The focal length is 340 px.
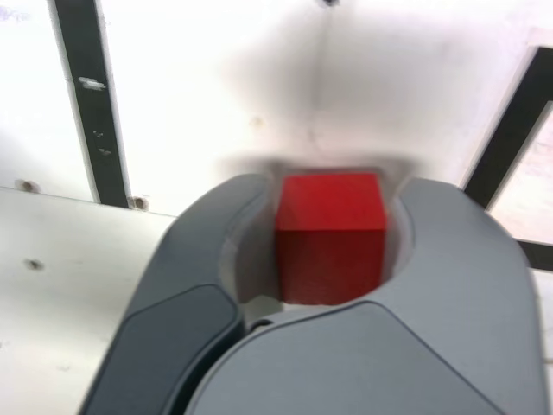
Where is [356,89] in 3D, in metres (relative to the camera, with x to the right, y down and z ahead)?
(0.035, -0.050, 0.143)

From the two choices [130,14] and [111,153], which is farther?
[111,153]

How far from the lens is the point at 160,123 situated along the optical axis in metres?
0.160

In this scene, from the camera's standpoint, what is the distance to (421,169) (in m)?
0.160

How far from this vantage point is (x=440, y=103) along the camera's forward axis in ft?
0.468

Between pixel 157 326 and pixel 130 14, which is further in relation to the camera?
pixel 130 14

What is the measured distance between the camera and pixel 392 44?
132mm

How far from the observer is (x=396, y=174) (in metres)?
0.163

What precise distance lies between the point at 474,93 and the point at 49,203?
22.6 cm

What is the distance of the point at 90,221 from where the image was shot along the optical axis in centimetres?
20.0

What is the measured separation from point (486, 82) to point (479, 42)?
0.054ft

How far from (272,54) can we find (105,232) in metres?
0.144

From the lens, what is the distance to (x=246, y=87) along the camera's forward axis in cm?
14.7

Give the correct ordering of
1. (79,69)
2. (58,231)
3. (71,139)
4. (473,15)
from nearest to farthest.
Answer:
(473,15) < (79,69) < (71,139) < (58,231)

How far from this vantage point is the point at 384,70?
13.8 cm

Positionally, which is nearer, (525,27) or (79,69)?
(525,27)

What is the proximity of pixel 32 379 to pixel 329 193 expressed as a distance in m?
0.356

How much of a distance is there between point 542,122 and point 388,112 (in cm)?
6.5

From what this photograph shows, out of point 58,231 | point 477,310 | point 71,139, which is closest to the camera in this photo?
point 477,310

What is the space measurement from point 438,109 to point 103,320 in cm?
26.3

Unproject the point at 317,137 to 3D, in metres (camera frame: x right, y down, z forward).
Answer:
(0.020, -0.033, 0.157)

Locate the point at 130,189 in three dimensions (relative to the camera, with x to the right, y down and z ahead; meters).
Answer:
(-0.078, -0.010, 0.184)

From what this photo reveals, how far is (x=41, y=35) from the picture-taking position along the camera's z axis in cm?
14.3
